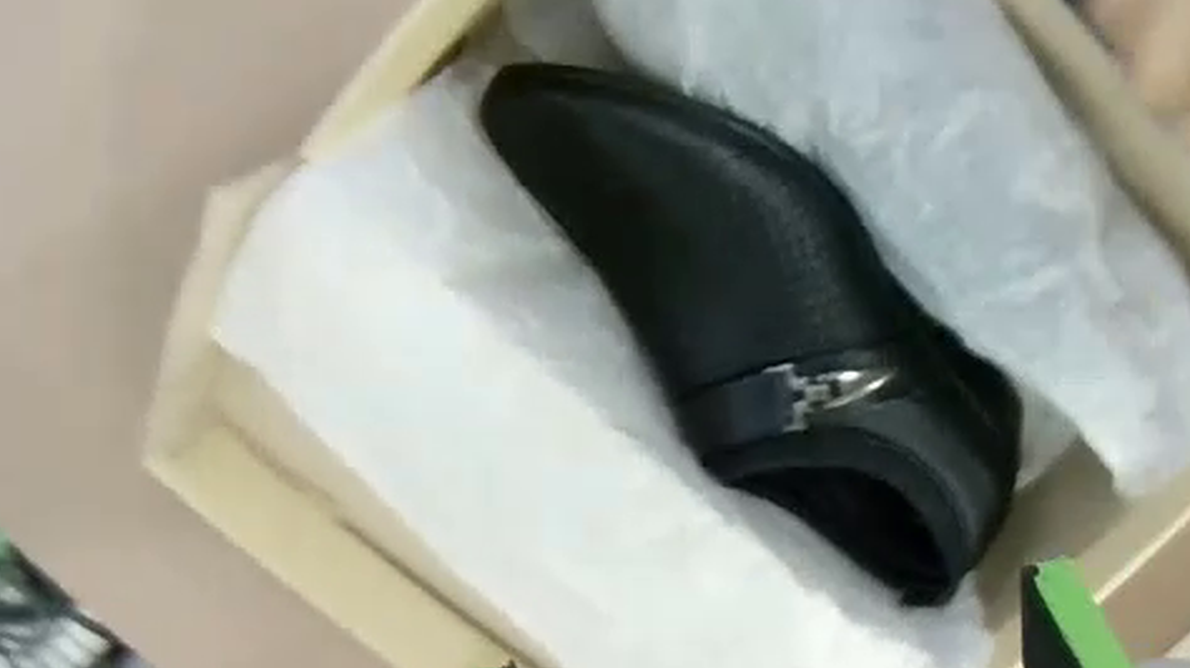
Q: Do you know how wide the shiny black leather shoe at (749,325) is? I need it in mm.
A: 97 mm
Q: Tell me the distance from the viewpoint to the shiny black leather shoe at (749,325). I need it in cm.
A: 32.8 cm
